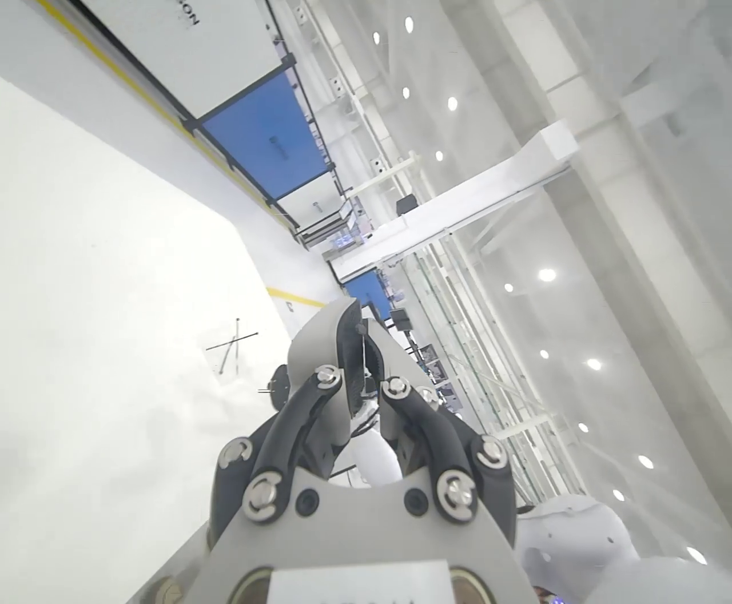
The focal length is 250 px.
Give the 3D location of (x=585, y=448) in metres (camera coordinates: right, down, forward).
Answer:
(3.316, 2.072, 3.682)

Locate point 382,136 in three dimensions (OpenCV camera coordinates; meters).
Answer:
(0.419, -2.712, 4.087)

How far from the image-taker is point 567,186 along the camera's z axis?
103.62 inches

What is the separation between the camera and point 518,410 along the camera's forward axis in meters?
4.255

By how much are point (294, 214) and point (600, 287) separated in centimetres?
332.2

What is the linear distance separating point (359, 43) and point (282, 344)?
5.192 meters

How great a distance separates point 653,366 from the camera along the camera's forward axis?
2.510 metres

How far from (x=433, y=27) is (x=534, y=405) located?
17.386ft

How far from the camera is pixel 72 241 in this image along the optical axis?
29.0 cm

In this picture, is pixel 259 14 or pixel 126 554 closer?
pixel 126 554

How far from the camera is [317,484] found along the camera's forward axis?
6.1 cm

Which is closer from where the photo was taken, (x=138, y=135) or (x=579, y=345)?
(x=138, y=135)

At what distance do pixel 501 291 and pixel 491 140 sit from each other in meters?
2.128

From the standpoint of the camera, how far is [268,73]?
4.696 ft

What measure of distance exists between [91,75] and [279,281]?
1.268 metres

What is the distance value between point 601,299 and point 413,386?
144.98 inches

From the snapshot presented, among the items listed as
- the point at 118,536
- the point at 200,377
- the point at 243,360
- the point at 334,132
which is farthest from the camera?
the point at 334,132

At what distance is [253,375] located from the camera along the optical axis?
0.491 m

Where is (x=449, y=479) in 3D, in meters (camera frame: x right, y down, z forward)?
(0.022, 0.041, 0.061)

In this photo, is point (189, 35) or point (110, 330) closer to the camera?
point (110, 330)

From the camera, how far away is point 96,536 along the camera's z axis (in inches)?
8.27

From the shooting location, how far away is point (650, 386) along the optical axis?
259.1cm

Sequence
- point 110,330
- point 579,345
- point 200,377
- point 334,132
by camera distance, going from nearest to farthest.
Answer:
1. point 110,330
2. point 200,377
3. point 579,345
4. point 334,132
